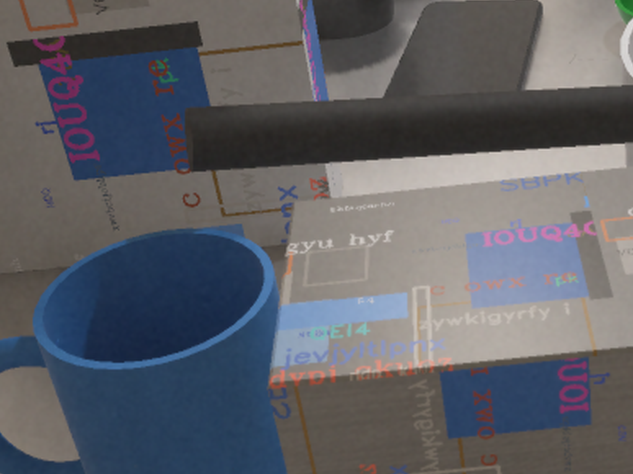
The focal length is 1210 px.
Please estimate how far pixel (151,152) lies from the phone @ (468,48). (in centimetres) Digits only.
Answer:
23.8
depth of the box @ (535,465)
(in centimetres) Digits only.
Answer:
22.7
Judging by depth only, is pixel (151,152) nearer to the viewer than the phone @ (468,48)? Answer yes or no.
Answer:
yes
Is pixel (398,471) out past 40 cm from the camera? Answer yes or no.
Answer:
no
